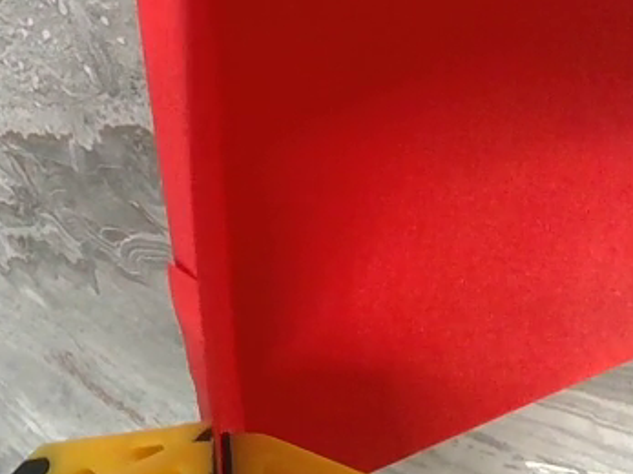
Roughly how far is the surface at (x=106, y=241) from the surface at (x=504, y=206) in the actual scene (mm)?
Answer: 164 mm
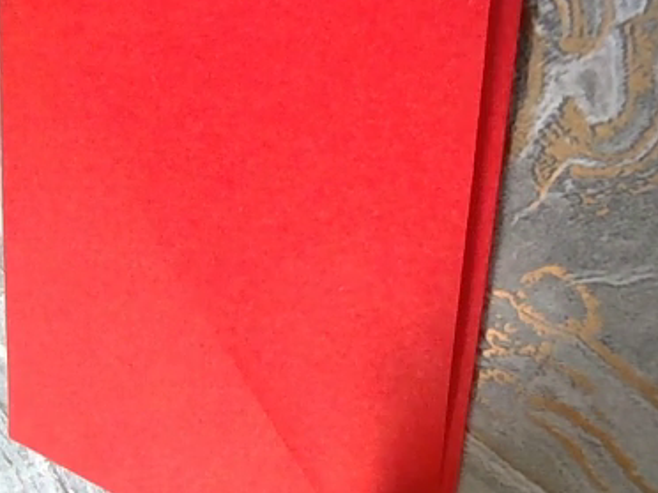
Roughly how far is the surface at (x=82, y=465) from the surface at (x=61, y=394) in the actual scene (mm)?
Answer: 14 mm
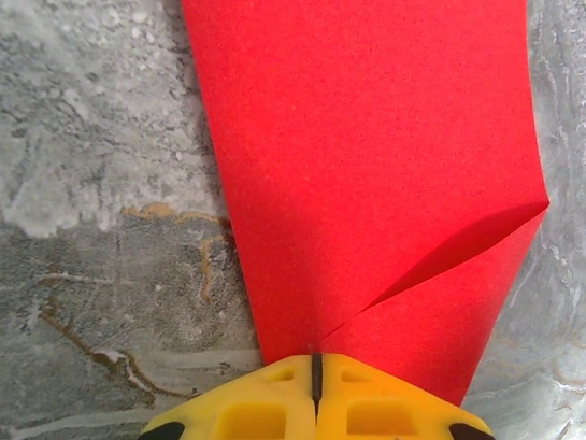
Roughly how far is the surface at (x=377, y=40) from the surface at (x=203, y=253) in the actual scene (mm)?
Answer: 52 mm
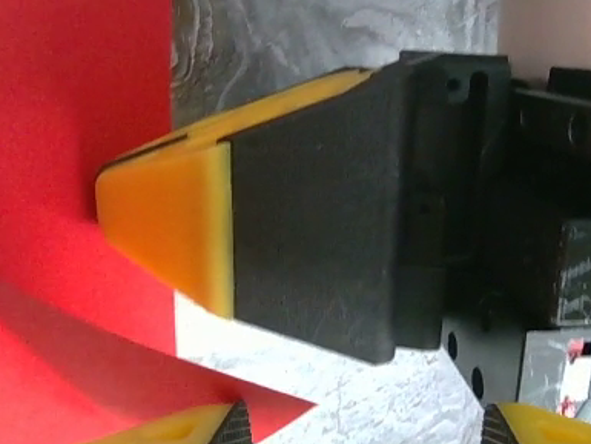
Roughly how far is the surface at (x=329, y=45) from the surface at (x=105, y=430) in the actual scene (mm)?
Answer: 130 mm
